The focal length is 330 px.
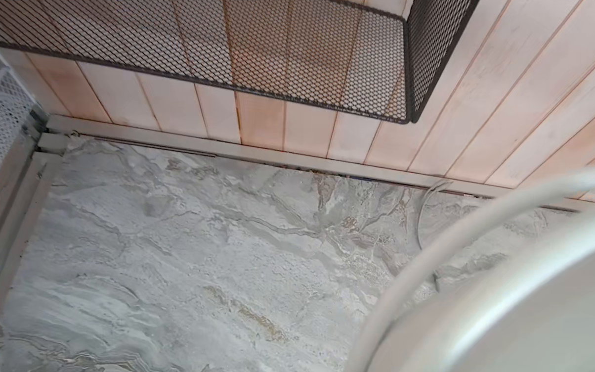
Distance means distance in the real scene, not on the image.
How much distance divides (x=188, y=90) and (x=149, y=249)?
20.1cm

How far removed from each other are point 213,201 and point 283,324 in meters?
0.188

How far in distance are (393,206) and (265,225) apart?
19.8 cm

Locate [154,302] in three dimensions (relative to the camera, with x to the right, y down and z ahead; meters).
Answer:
(-0.171, 0.137, 0.429)

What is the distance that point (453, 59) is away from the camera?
0.386 metres

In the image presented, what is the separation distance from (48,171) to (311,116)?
356 millimetres

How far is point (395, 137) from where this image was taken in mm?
503

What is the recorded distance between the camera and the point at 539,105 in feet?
1.364

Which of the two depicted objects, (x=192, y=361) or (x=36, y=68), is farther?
(x=36, y=68)

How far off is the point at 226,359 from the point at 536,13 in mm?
496

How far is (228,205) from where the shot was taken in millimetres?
492

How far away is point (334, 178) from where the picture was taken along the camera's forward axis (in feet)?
1.710

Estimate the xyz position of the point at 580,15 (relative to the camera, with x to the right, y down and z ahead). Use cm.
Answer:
(29.0, -16.4, 32.1)

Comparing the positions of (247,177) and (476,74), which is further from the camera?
(247,177)

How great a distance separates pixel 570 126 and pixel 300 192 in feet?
1.320

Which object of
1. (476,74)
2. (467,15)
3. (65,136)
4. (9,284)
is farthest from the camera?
(65,136)

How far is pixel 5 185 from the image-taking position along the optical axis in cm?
51.8

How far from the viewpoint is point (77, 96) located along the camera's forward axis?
1.725 ft

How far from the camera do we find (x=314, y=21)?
0.375 meters

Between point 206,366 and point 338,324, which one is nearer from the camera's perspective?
point 206,366

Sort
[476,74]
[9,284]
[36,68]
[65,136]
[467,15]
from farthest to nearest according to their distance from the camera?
[65,136] → [36,68] → [9,284] → [476,74] → [467,15]

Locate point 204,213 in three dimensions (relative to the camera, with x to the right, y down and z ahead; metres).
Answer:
(-0.125, 0.039, 0.485)

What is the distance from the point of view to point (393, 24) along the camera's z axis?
0.358m
